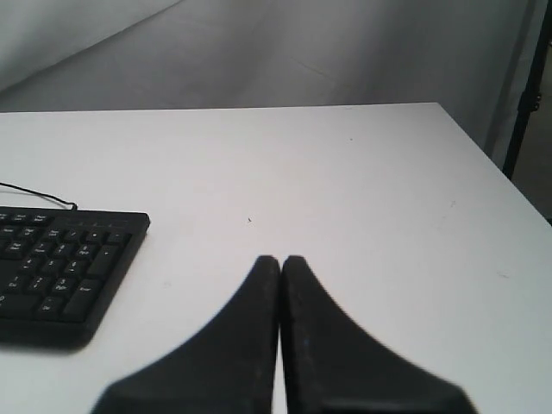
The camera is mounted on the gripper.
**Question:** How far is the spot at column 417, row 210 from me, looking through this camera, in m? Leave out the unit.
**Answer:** 0.434

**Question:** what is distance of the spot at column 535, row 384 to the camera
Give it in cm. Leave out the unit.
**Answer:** 27.0

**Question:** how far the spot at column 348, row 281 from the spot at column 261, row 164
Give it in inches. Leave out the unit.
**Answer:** 8.6

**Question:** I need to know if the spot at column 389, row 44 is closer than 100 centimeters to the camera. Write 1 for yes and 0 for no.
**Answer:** 1

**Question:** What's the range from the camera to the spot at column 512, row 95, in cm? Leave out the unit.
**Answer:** 93.4

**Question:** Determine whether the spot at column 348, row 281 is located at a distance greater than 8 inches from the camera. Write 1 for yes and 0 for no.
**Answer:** 1

